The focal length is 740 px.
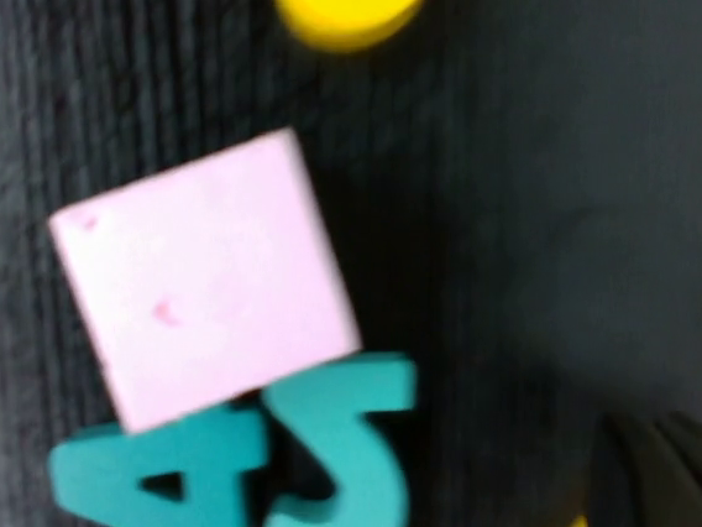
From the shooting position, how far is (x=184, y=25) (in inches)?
5.31

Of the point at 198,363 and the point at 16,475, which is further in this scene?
the point at 16,475

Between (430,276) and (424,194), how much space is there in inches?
0.60

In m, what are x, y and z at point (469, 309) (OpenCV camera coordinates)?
(0.022, 0.009, 0.141)

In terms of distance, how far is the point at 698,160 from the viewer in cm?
14.1

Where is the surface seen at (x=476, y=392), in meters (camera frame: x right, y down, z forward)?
(0.024, 0.024, 0.142)

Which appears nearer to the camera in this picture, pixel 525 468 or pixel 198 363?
pixel 198 363

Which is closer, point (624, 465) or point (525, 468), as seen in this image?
point (624, 465)

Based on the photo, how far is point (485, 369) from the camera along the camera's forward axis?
141 mm

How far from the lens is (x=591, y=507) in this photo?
11.5cm

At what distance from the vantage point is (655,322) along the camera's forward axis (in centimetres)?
14.3

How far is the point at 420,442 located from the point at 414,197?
1.82 inches

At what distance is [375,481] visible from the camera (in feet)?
0.43

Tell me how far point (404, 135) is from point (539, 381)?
0.174 ft

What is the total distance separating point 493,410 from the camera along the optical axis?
142 mm

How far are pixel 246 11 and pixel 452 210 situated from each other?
52 mm

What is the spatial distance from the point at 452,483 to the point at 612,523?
4.3 centimetres

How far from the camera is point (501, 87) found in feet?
0.46

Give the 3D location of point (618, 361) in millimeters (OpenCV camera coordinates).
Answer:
(51, 19, 143)

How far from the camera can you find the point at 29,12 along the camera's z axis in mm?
133

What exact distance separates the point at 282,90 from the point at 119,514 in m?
0.08
